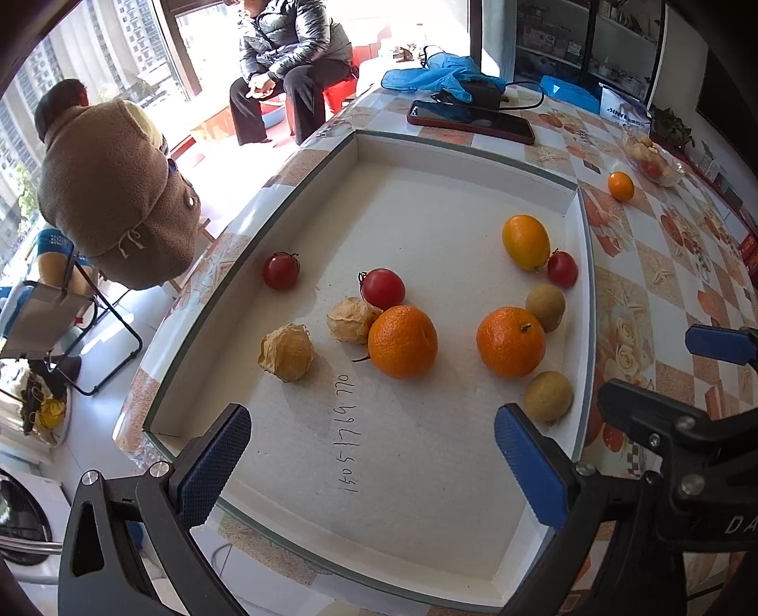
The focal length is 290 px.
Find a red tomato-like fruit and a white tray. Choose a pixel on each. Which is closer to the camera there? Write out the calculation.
Red tomato-like fruit: pixel (383, 287), depth ≈ 15.8 cm
White tray: pixel (435, 522), depth ≈ 11.7 cm
Compare the depths: 11.7 < 15.8
Closer: white tray
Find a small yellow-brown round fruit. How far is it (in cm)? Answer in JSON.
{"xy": [548, 396], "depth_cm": 12.2}
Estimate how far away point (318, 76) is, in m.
0.855
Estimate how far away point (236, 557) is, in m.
0.111
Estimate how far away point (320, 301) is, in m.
0.180
